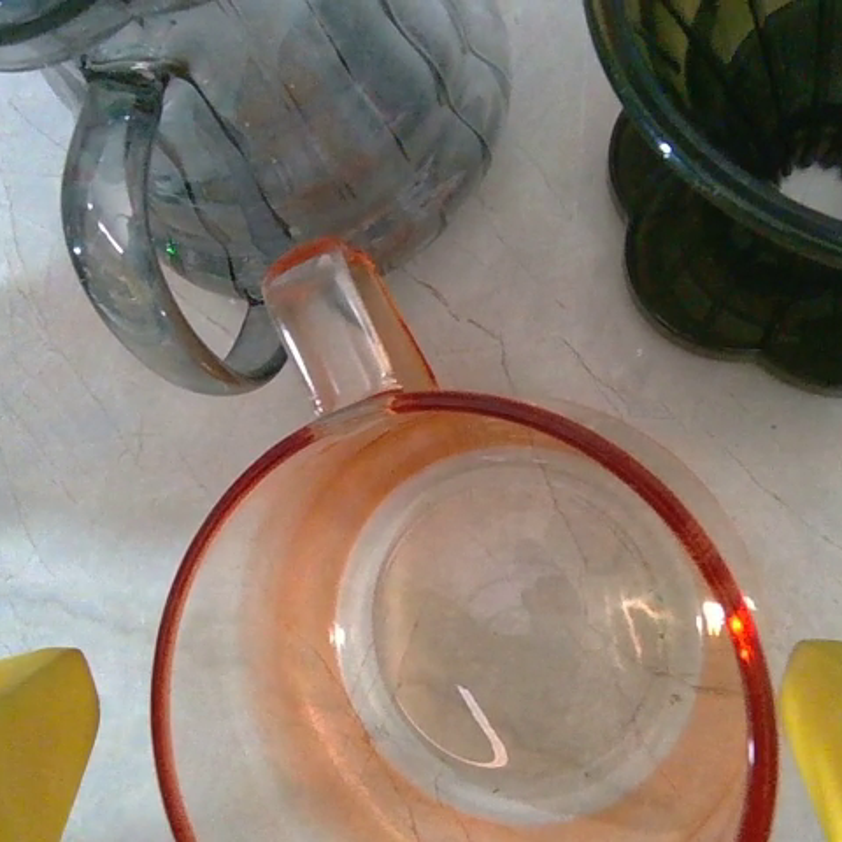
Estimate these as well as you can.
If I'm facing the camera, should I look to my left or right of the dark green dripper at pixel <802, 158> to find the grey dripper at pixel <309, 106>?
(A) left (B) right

B

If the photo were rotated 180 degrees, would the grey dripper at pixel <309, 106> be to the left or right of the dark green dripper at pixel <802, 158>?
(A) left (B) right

B

